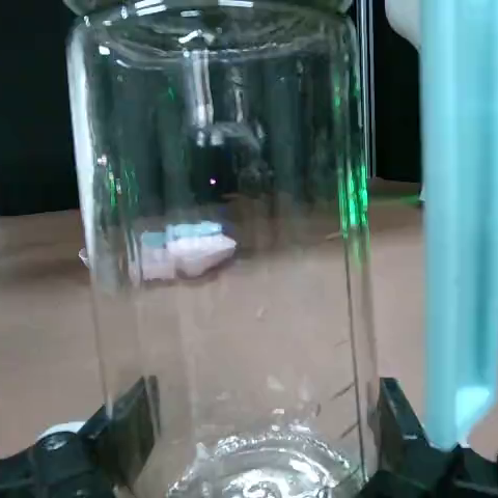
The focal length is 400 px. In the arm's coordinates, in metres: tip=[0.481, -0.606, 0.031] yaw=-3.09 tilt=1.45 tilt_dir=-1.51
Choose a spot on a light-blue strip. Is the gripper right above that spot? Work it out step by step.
Light-blue strip: at (461, 208)
Spot straight below the gripper: (273, 458)
Gap right in the image ≈ 0.055 m
Gap up in the image ≈ -0.048 m, ignoring height (the point only appears above the landing spot because of the viewpoint)
Image right, in the arm's axes = (cos(yaw), sin(yaw)) = (cos(-3.09), sin(-3.09)) = (-0.999, -0.052)
Image up, in the arm's axes = (-sin(yaw), cos(yaw)) = (0.052, -0.999)
Move = gap right × image right + gap up × image up = 0.055 × (-0.999, -0.052) + (-0.048) × (0.052, -0.999) = (-0.057, 0.045) m
New position = tip + move = (0.481, -0.606) + (-0.057, 0.045) = (0.424, -0.561) m
Distance to move = √((-0.057)² + 0.045²) = 0.073 m
Lined up (within 0.02 m)? 0.073 ≥ 0.02, so no
